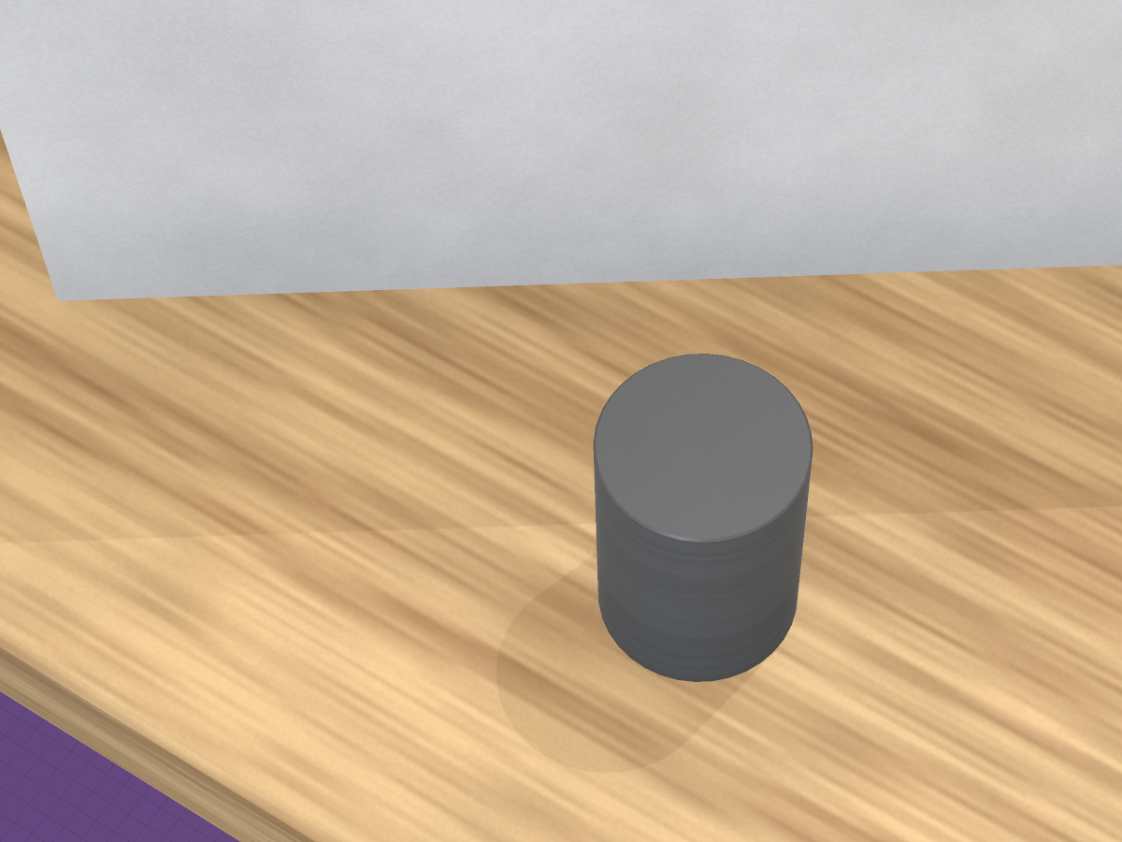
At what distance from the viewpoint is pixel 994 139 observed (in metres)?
0.478

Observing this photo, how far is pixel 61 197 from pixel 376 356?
0.216 ft

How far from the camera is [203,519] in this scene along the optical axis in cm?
48.9

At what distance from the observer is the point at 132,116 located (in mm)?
467

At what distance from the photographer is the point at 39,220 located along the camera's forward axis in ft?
1.617

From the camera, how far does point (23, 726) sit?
122.3 centimetres

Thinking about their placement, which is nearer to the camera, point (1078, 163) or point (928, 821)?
point (928, 821)

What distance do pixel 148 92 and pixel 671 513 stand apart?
119 millimetres

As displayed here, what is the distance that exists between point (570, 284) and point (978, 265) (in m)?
0.078

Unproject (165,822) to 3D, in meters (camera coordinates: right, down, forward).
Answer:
(-0.177, 0.179, 1.197)

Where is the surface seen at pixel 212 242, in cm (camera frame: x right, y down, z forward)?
(-6.5, -3.3, 50.0)

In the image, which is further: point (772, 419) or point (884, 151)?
point (884, 151)

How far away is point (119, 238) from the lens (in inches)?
19.61

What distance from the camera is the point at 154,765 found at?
0.480m

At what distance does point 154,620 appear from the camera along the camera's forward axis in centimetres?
47.9

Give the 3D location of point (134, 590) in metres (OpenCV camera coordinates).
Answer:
(-0.077, 0.031, 0.482)

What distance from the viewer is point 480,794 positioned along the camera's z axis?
1.508ft

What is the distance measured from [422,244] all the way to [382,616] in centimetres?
7.2

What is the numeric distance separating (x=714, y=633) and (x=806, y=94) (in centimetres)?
9.5

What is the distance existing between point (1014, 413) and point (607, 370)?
0.249 ft
